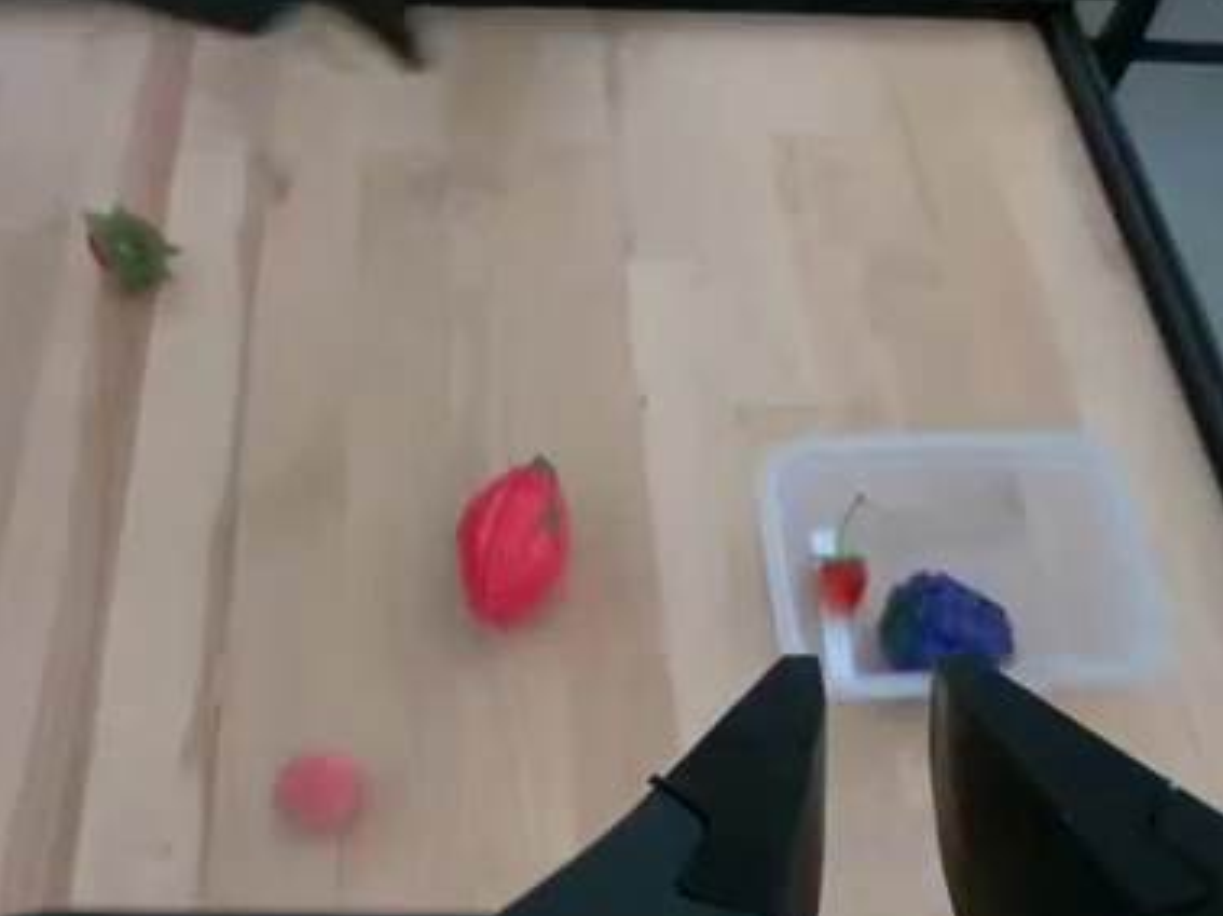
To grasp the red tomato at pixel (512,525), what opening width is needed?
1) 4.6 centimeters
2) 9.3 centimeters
1

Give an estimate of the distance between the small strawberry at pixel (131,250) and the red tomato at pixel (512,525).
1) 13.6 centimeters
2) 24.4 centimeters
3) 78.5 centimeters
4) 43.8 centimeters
2

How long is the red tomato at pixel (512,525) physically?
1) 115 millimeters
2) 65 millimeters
2

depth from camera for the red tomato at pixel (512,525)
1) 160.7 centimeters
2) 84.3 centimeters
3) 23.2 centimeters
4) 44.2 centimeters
4

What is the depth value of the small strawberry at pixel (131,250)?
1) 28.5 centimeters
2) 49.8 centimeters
2

